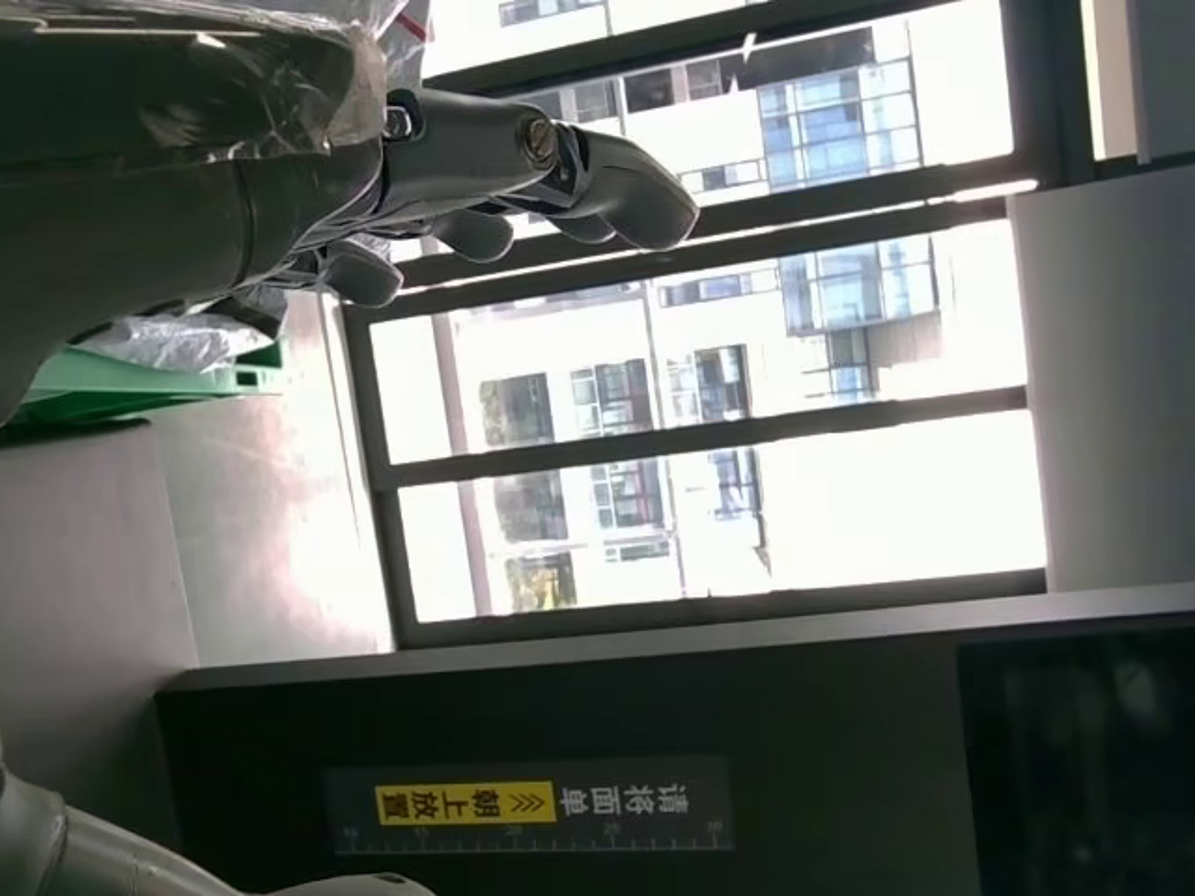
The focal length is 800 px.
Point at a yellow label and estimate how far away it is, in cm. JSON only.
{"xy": [520, 801], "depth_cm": 39.0}
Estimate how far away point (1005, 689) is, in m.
0.342
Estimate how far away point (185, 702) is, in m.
0.429
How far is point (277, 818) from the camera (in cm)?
41.9
